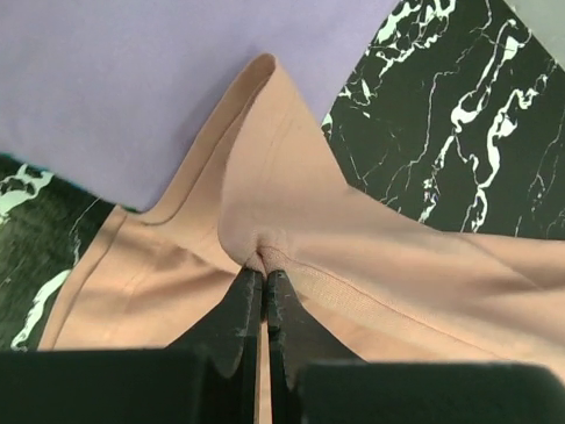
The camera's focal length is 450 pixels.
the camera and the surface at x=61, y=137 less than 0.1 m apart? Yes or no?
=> No.
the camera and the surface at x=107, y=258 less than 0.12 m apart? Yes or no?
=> No.
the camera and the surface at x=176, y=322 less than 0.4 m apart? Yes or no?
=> Yes.
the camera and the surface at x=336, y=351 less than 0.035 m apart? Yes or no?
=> No.
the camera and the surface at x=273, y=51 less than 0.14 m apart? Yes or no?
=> No.
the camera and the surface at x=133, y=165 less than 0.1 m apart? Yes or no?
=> No.
